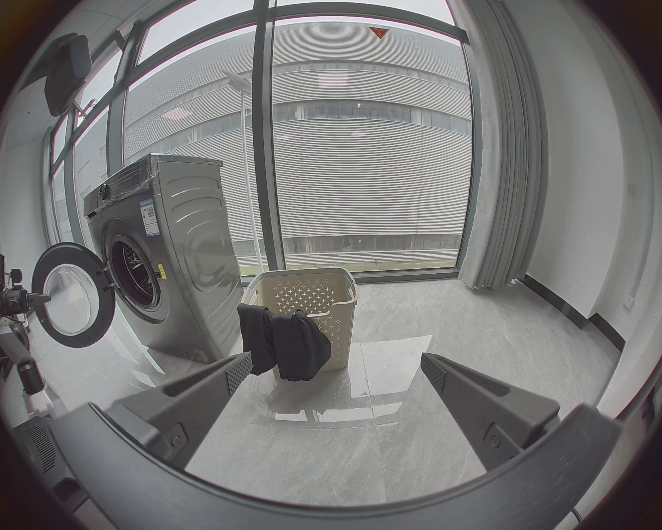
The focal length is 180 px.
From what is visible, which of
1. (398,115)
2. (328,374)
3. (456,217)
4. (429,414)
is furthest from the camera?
(456,217)

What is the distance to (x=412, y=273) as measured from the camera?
132.7 centimetres

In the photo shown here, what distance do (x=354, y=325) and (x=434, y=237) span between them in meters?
0.932

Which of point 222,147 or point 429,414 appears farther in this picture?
point 222,147

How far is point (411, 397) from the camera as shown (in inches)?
20.80

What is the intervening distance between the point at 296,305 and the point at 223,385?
2.455ft

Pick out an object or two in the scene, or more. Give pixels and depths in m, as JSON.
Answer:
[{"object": "laundry basket", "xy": [325, 296], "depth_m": 0.786}]

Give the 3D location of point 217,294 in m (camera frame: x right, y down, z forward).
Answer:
(-0.484, 0.126, 0.677)

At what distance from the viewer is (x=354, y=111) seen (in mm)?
896

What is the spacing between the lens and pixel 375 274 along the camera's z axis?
134.2 cm

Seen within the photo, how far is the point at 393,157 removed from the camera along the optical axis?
3.353 ft

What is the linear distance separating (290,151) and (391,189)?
27.43 inches

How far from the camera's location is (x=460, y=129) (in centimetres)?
91.4

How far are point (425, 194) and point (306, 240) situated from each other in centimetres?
90.5

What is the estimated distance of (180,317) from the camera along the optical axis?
0.527m

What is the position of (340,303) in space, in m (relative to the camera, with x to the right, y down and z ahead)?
(0.026, 0.115, 0.519)

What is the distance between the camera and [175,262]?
0.455m

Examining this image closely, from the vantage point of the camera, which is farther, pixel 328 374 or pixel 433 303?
pixel 433 303
